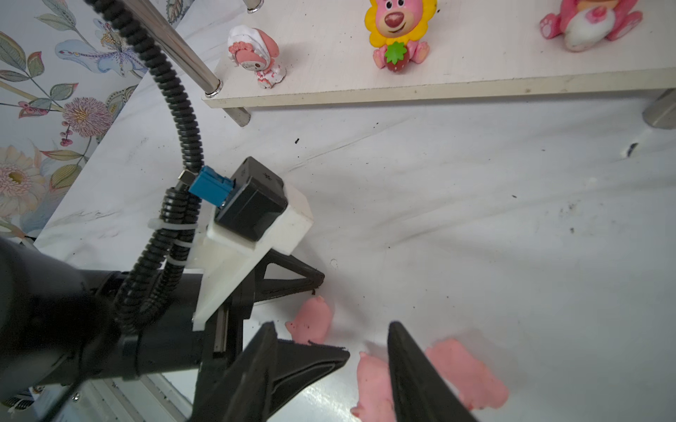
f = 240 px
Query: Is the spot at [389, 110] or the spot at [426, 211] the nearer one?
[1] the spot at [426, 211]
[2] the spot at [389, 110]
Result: 1
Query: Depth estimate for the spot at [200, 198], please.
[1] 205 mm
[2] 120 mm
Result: 2
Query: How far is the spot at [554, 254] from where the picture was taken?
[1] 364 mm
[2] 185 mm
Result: 2
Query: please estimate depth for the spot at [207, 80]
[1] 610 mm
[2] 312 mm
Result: 2
